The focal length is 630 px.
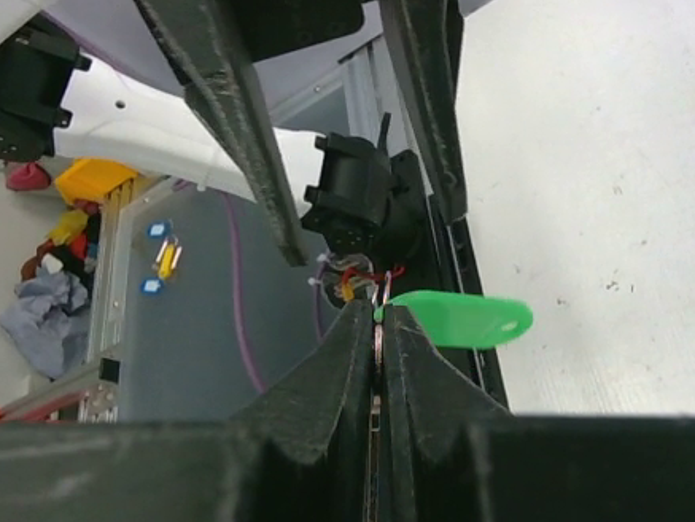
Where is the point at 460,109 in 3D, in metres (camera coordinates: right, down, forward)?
(0.119, -0.160, 0.648)

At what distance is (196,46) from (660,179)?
0.45m

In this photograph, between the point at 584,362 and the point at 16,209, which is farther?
the point at 16,209

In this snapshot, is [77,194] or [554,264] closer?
[554,264]

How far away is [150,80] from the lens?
790mm

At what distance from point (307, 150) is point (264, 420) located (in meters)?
0.45

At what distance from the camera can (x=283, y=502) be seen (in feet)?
0.14

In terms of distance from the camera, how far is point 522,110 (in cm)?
59.7

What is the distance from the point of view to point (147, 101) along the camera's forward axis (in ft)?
1.54

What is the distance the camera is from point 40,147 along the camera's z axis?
17.59 inches

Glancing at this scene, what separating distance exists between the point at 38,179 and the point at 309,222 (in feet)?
8.12

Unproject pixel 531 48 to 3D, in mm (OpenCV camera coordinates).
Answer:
(187, -215, 615)

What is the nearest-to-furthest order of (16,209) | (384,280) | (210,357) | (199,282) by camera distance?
(384,280), (210,357), (199,282), (16,209)

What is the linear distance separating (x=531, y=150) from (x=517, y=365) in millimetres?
202

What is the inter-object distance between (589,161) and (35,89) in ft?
1.43

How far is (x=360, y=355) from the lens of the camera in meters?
0.11

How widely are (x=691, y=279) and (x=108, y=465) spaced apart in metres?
0.49

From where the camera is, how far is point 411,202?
24.30 inches

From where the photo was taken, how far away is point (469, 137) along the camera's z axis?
627mm

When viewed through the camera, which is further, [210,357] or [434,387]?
[210,357]

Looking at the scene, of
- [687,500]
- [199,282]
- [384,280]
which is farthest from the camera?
[199,282]

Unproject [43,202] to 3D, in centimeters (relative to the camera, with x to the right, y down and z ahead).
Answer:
(-132.2, -25.6, 280.4)

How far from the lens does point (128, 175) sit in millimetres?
1016
